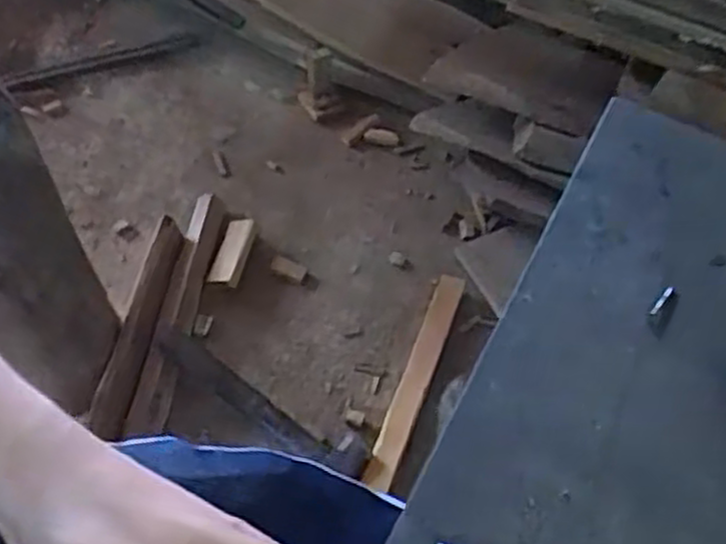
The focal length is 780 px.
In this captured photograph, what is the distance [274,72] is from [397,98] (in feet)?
0.807

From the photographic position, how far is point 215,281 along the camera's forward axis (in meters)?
1.242

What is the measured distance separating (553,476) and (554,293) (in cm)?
10.7

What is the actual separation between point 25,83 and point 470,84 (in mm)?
794

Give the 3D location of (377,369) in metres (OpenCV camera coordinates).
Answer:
(0.022, 0.151, 1.200)

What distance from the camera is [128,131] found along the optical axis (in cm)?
137.7

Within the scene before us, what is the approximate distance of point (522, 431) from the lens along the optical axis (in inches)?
15.01

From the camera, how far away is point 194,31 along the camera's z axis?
1463mm

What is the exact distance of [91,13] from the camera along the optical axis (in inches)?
60.73

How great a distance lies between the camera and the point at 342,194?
140.2 centimetres

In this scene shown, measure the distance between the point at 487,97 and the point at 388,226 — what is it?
275mm

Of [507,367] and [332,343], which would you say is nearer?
[507,367]

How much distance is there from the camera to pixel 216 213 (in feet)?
4.143

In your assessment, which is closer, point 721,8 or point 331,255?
point 721,8

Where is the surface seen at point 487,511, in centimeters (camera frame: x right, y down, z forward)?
(5.8, 11.2, 36.2)

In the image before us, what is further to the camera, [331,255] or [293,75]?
[293,75]

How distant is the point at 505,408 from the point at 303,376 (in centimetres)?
81.4

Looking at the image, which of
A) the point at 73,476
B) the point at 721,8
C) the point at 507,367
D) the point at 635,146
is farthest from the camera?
the point at 721,8

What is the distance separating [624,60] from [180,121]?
0.757 meters

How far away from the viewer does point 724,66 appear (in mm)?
1121

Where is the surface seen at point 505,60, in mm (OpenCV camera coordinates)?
(237, -353, 1290)

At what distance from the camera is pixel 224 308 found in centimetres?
122.8

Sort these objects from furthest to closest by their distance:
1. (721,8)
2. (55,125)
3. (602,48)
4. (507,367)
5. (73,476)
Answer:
(55,125)
(602,48)
(721,8)
(507,367)
(73,476)
